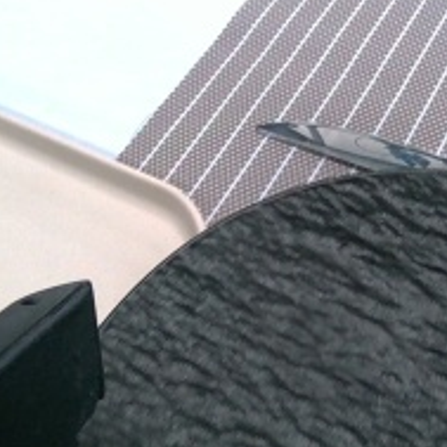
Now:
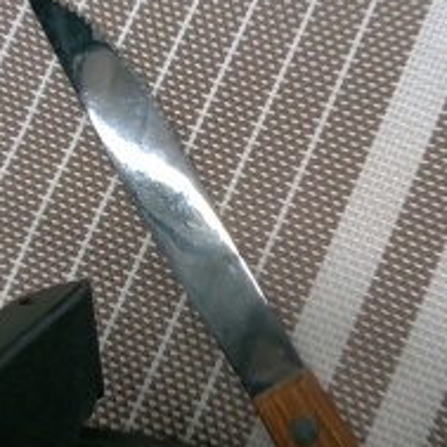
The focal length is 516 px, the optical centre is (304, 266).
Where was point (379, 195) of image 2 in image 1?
out of view
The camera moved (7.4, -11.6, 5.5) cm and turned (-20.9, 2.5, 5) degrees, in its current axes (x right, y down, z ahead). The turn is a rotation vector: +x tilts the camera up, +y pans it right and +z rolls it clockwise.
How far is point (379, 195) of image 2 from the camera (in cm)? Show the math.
In image 1: out of view, so can't triangulate
Depth ≈ 11.2 cm
